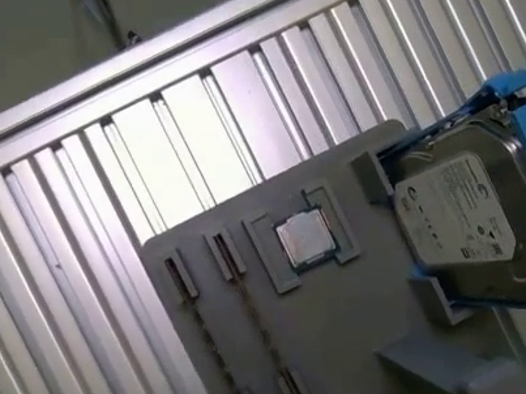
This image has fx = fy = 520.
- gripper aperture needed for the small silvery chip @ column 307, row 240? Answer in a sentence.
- The small silvery chip @ column 307, row 240 has a width of 1.3 in.
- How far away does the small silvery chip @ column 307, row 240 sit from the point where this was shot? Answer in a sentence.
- The small silvery chip @ column 307, row 240 appears at a camera distance of 13.8 in.
